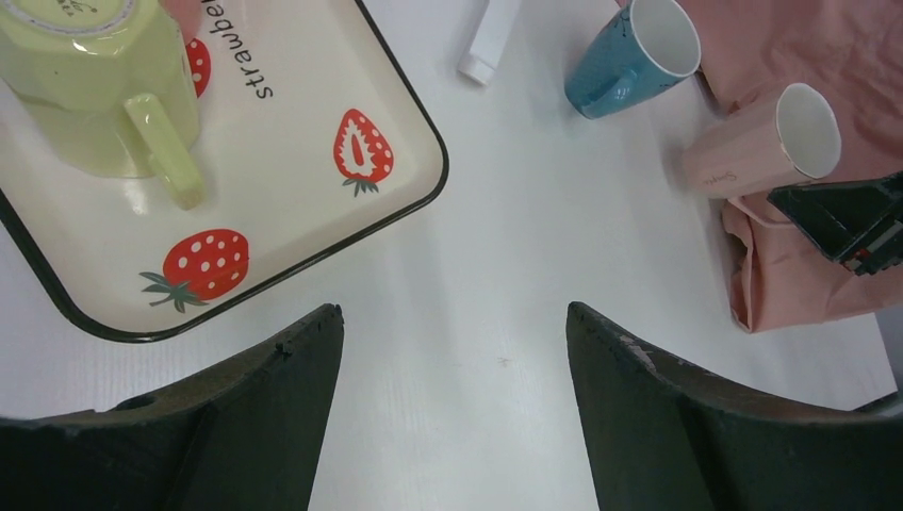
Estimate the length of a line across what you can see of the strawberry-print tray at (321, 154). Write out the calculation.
True size ~ 26.9 cm
Edges: (18, 244), (393, 57)
Apparent size = sqrt((393 - 18)**2 + (244 - 57)**2) = 419 px
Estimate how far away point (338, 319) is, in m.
0.144
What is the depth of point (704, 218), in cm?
51.4
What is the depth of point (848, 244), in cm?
35.2
